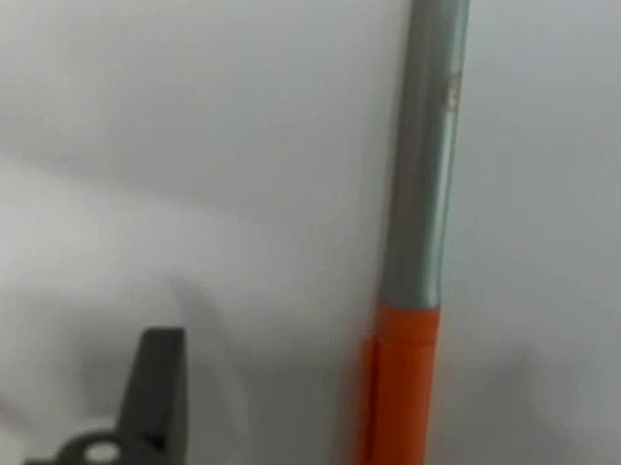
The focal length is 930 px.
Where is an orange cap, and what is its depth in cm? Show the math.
Pixel: (400, 349)
Edges: (359, 420), (427, 428)
Apparent size = sqrt((427 - 359)^2 + (428 - 420)^2) = 68 px
Physical size ≈ 1.6 cm
Distance = focal length * physical size / apparent size = 930 * 1.6 / 68 = 21.9 cm
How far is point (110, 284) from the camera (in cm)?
20.2
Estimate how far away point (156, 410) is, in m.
0.128
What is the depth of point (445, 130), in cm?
18.7
